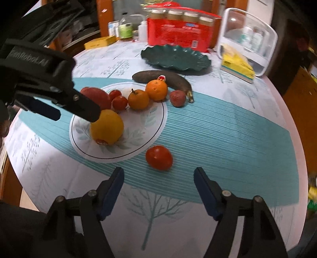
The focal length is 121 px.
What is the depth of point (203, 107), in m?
0.237
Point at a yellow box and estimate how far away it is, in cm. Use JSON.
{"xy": [100, 41], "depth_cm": 47.5}
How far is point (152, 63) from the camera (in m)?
0.292
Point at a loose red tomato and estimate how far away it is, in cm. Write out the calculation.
Location: (159, 157)
Endpoints: (145, 157), (173, 157)
Apparent size = 173 - 145 = 28 px
Actual size ≈ 3.5 cm
Distance from the camera = focal length * actual size / apparent size = 121 * 3.5 / 28 = 15.1 cm
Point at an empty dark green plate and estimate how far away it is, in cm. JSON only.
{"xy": [175, 58], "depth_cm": 35.7}
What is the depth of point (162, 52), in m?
0.382
